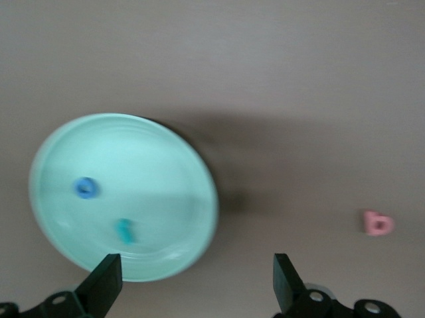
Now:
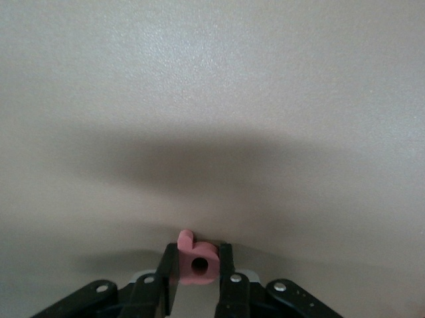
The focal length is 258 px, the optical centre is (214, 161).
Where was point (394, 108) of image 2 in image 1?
out of view
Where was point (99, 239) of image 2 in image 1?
[320, 214]
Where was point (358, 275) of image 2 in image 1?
out of view
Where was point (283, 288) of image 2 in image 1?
on the gripper
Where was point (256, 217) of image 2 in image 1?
[404, 196]
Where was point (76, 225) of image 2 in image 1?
[309, 208]
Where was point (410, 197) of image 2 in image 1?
out of view
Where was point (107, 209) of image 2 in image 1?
[326, 198]
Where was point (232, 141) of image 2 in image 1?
[393, 158]
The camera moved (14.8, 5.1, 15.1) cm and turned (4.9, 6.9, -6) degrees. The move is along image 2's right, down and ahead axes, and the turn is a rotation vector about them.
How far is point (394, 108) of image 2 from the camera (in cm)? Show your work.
In image 1: out of view, so can't triangulate
Depth by eye ≈ 14.6 cm
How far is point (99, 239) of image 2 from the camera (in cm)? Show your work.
In image 1: (320, 214)
Lens distortion: small
Without the rotation = (320, 214) rotated by (-4.9, -6.9, 6) degrees = (280, 244)
Parallax in x = 280 − 99 = 181 px
Pixels from centre = 280 − 214 = 66 px
Depth = (focal length × move right − pixels from centre × move ahead) / parallax = (258 × 14.8 − 66 × 15.1) / 181 = (3818.4 − 996.6) / 181 = 2821.8 / 181 = 15.6 cm
